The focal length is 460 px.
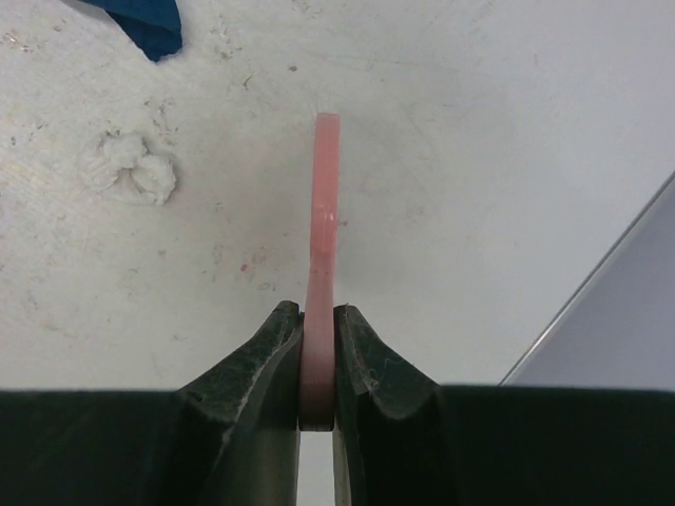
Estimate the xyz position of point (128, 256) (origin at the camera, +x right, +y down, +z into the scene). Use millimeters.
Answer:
(-131, 2, 281)

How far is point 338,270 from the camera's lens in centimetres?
33.1

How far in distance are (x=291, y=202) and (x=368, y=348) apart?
217mm

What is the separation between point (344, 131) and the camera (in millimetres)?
299

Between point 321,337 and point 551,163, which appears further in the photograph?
point 551,163

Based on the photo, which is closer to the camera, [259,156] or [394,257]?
[259,156]

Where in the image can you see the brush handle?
(325,210)

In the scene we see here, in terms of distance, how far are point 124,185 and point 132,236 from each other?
0.03 m

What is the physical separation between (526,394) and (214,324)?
0.985ft

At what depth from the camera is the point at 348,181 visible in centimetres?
31.2

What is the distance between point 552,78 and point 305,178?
198 mm

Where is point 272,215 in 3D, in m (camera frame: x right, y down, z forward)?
(-0.043, -0.025, 0.303)

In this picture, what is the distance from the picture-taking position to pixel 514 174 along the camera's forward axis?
353 millimetres

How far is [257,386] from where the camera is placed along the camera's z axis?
0.08m

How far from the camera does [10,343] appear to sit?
0.28 m

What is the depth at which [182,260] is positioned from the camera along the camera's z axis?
0.962ft

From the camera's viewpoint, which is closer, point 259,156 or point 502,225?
point 259,156

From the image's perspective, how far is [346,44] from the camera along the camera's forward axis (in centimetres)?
28.3
